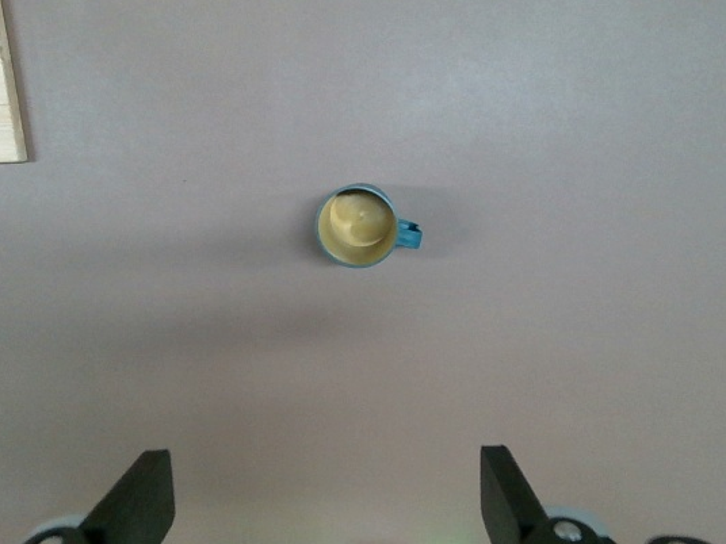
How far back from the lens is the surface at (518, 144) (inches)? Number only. 23.0
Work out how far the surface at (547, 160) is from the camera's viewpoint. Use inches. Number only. 23.1
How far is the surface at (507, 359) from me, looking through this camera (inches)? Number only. 25.3
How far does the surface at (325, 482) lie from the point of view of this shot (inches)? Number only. 27.4
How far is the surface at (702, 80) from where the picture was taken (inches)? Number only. 22.0
